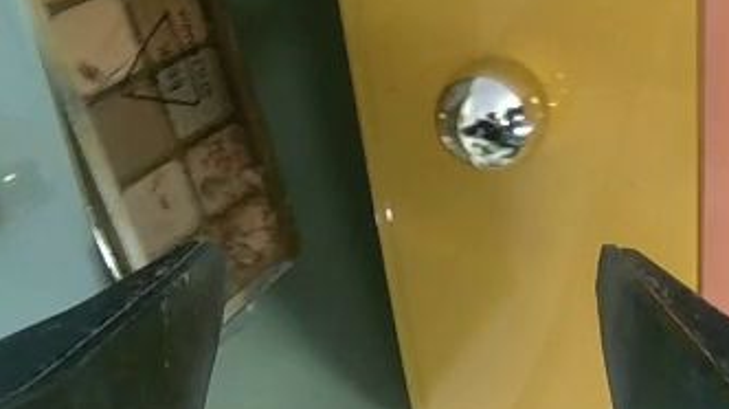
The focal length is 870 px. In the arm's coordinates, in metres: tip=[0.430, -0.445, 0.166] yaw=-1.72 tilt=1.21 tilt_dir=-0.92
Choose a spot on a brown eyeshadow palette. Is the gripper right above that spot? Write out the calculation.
Brown eyeshadow palette: pixel (163, 122)
Going straight down, the gripper lands at: (97, 215)
Error right in the image ≈ 0.022 m
Error up in the image ≈ 0.019 m
Image right, in the arm's axes = (cos(yaw), sin(yaw)) = (cos(-1.72), sin(-1.72)) = (-0.149, -0.989)
Image up, in the arm's axes = (-sin(yaw), cos(yaw)) = (0.989, -0.149)
Move = error right × image right + error up × image up = 0.022 × (-0.149, -0.989) + 0.019 × (0.989, -0.149) = (0.016, -0.025) m
New position = tip + move = (0.430, -0.445) + (0.016, -0.025) = (0.446, -0.470) m
Length of the move = √(0.016² + (-0.025)²) = 0.030 m
Lined up (within 0.02 m)? 0.030 ≥ 0.02, so no
